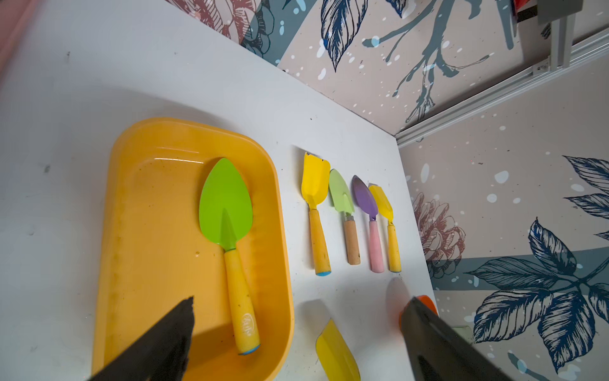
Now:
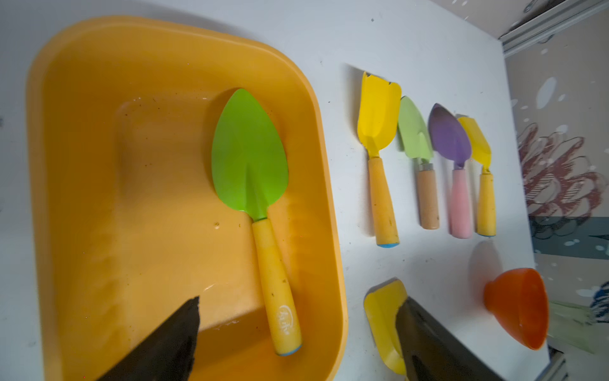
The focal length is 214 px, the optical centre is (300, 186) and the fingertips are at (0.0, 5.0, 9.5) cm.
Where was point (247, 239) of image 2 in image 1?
[219, 265]
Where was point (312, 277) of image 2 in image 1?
[267, 295]
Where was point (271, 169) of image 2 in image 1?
[240, 214]
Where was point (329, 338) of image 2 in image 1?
[280, 336]
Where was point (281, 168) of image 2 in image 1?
[248, 214]
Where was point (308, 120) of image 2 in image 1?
[269, 183]
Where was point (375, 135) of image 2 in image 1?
[314, 194]
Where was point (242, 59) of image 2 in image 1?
[229, 142]
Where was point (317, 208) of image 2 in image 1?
[274, 242]
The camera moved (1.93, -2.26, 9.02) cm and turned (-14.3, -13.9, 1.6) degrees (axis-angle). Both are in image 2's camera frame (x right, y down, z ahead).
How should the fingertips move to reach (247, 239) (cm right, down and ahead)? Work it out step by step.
Match in image 1: (219, 265)
Lens distortion: small
Corrected for the turn = (219, 265) rotated by (14.3, 13.9, -1.6) degrees = (279, 207)
Disparity in x = 279 - 247 = 32 px
Pixels from centre = 279 - 300 = -21 px
Depth = (focal length * move right - pixels from centre * move ahead) / disparity = (214 * 1.93 - (-21) * 9.02) / 32 = (413.02 - (-189.42)) / 32 = 602.44 / 32 = 18.8 cm
Right of the camera: about -4.7 cm
Down from the camera: about 4.4 cm
From the fingertips = (right, down, depth) - fingertips = (-4.7, 4.4, 18.8) - (0.0, 5.0, 9.5) = (-4.7, -0.6, 9.3) cm
Between the fingers? no
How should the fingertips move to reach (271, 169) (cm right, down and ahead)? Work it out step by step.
Match in image 1: (240, 214)
Lens distortion: small
Corrected for the turn = (240, 214) rotated by (14.3, 13.9, -1.6) degrees = (294, 161)
Disparity in x = 294 - 271 = 23 px
Pixels from centre = 294 - 300 = -6 px
Depth = (focal length * move right - pixels from centre * move ahead) / disparity = (214 * 1.93 - (-6) * 9.02) / 23 = (413.02 - (-54.12)) / 23 = 467.14 / 23 = 20.3 cm
Right of the camera = (x - centre x) * depth / focal length = (271 - 300) * 20.3 / 214 = -2.8 cm
Down from the camera = (y - centre y) * depth / focal length = (169 - 186) * 20.3 / 214 = -1.6 cm
From the fingertips = (right, down, depth) - fingertips = (-2.8, -1.6, 20.3) - (0.0, 5.0, 9.5) = (-2.8, -6.6, 10.8) cm
Between the fingers? no
